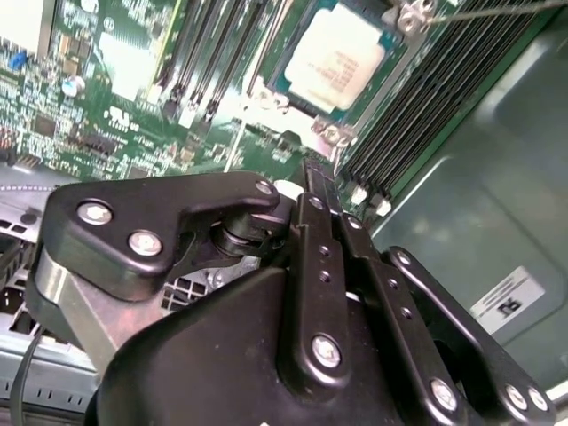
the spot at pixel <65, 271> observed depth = 0.070 metres.
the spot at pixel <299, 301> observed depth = 0.074 metres.
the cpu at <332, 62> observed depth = 0.184 metres.
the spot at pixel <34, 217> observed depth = 0.262 metres.
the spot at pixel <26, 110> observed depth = 0.201 metres.
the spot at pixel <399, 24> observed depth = 0.177 metres.
